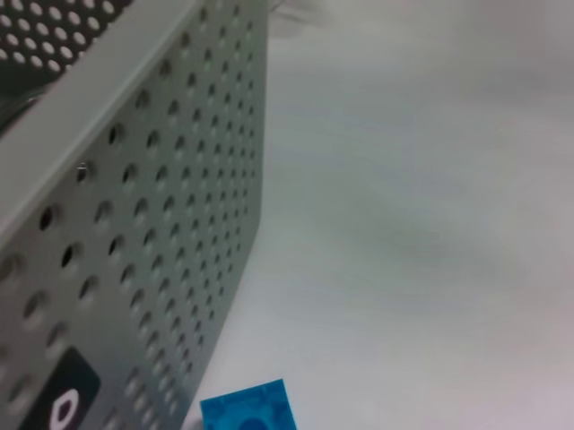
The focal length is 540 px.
The surface at (388, 177) — depth? (Unit: inches) Digits only.
=> 11.4
From where the camera stands, is the surface at (522, 63) or the surface at (129, 378) closer?
=> surface at (129, 378)
The surface at (468, 291) — depth? (Unit: inches) Digits only.
=> 9.7
Could you check which is nearer to the camera, the surface at (65, 40) or the surface at (334, 386)?
=> surface at (334, 386)
distance camera the surface at (151, 157)
(Unit: inches) Digits only.
=> 4.5
Please estimate how far the surface at (388, 177) lies from the surface at (334, 386). (Unit: inches) Digits only.
=> 4.7
